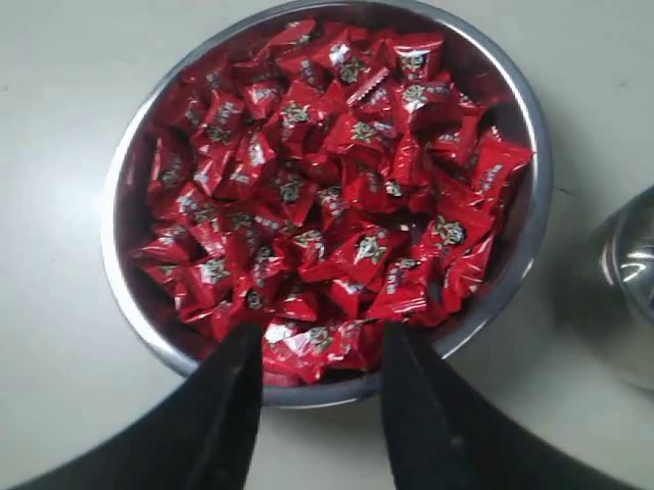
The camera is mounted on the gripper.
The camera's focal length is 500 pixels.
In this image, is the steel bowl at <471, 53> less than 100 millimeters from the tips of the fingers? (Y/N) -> N
